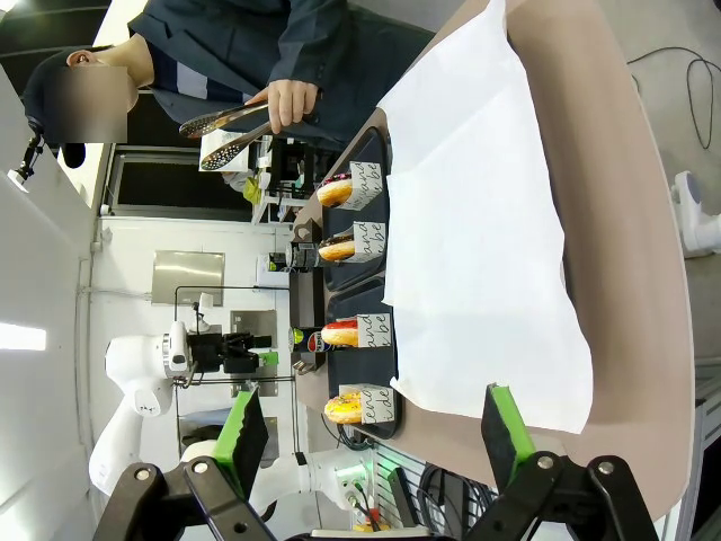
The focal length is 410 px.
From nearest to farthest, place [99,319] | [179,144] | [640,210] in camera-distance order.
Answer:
[640,210] < [99,319] < [179,144]

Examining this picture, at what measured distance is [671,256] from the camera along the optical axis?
0.755ft

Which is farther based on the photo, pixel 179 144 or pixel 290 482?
pixel 179 144

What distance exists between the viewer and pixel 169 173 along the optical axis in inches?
159.27

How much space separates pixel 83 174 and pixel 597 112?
14.239 ft

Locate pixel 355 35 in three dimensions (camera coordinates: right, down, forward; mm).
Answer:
(-12, -480, 710)

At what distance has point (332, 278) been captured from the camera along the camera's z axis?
0.902 metres

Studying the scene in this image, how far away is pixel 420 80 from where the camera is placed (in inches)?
19.92

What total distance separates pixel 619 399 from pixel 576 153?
21.0 centimetres

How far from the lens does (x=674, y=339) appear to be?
22.5cm

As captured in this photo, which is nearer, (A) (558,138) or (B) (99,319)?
(A) (558,138)

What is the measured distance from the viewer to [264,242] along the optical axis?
435.1 centimetres

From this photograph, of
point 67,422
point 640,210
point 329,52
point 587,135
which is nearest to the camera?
point 640,210

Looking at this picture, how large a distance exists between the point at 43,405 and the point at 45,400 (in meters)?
0.048

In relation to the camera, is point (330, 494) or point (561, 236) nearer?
point (561, 236)

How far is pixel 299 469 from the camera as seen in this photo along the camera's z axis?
103.6cm

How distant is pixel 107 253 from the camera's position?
3.682 meters

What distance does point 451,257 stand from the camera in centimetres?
44.9

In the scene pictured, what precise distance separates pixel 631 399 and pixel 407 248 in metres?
0.329

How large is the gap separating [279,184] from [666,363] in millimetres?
2894

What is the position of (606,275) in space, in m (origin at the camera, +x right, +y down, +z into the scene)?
(0.195, -0.002, 0.285)

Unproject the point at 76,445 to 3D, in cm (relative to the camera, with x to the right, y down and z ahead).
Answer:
(-263.1, 154.2, 288.5)

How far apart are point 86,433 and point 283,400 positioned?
2.132m
